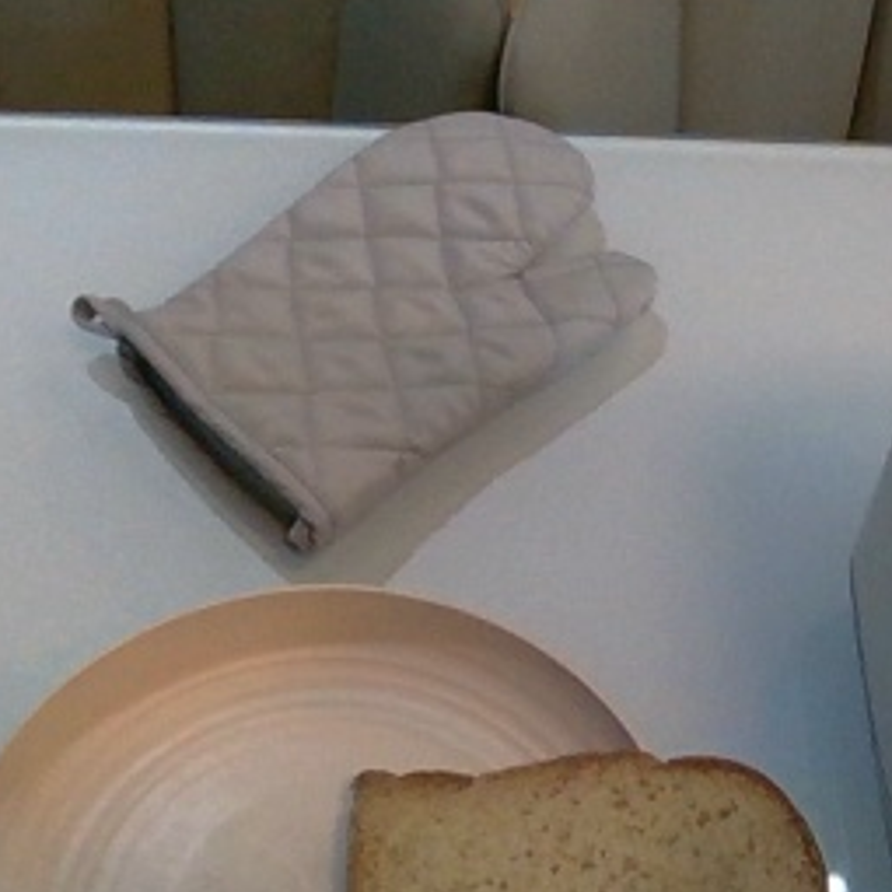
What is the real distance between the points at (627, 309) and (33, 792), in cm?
33.7
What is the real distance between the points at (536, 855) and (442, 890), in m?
0.03
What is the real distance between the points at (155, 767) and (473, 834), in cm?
11.4
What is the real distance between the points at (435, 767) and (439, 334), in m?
0.21
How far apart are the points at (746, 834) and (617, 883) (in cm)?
4.0
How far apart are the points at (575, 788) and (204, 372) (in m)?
0.24
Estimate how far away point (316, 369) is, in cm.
56.5
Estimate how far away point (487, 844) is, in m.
0.41
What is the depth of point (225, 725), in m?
0.47
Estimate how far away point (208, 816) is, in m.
0.46
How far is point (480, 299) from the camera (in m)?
0.61
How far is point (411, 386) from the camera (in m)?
0.56
